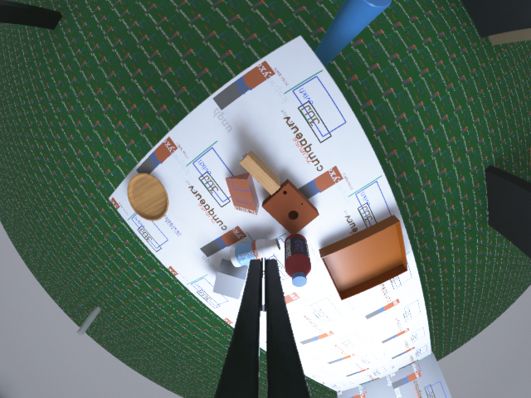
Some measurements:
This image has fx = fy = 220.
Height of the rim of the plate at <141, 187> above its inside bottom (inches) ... 0.3
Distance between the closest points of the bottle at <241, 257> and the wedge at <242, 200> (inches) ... 3.1
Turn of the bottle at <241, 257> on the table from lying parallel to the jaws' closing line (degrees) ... 24
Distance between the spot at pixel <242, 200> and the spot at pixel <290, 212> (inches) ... 4.5
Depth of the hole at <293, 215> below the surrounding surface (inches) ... 0.9
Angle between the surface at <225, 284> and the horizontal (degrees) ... 0
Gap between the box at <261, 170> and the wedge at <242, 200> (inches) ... 0.4
